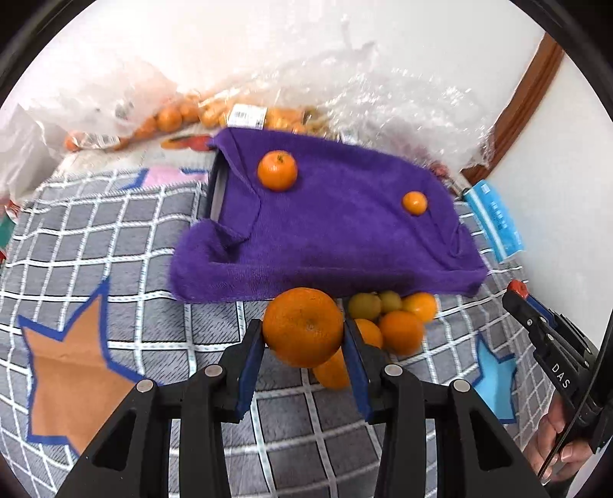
Would the large orange at (303, 320) make it through a 1.6 cm-wide passage? Answer in JSON.

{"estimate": false}

Which one's nearer, the large orange at (303, 320) or the grey checked cloth? Answer in JSON.

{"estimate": "large orange"}

Work out how far the purple towel is from the camera's viewpoint. Use cm. Answer in JSON.

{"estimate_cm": 23.9}

